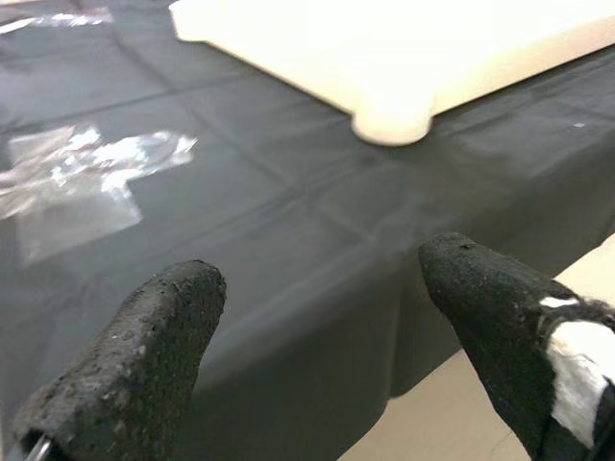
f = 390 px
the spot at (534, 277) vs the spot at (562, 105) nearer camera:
The spot at (534, 277).
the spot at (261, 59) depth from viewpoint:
38 centimetres.
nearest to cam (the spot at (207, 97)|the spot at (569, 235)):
The spot at (569, 235).
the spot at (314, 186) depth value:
24 centimetres.
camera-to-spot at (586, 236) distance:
31 centimetres.
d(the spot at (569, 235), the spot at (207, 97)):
32 centimetres.
